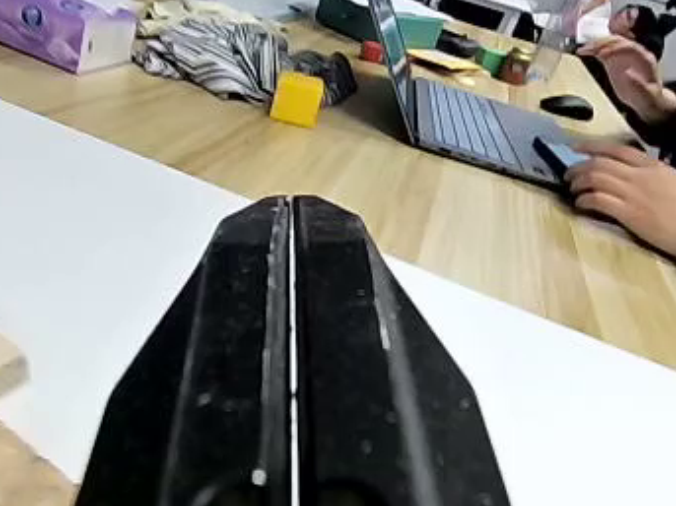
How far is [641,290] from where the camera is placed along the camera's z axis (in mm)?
545

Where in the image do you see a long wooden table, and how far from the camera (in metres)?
[489, 223], 0.565 metres

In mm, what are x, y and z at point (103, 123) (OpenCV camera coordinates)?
(-206, -114, 502)

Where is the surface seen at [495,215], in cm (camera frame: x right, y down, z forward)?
(15.0, -3.7, 59.0)

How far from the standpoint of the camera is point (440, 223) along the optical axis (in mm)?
533

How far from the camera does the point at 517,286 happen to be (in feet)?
1.56

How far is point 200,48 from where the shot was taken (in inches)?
26.82

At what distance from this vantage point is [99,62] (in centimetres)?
59.5

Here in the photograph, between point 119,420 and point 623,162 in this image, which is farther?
point 623,162

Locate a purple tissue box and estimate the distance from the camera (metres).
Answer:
(54, 24), 0.557 metres

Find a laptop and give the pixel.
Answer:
(438, 105)

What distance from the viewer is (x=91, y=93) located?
1.804ft

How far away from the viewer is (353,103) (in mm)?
781

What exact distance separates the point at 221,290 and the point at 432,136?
0.67 metres

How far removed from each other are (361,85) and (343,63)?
3.31 inches

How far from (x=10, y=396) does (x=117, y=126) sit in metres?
0.32

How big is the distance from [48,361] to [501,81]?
1167 millimetres

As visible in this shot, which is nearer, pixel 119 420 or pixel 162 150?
pixel 119 420

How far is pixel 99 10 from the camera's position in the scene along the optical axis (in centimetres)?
57.5

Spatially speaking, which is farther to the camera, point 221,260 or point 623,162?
point 623,162
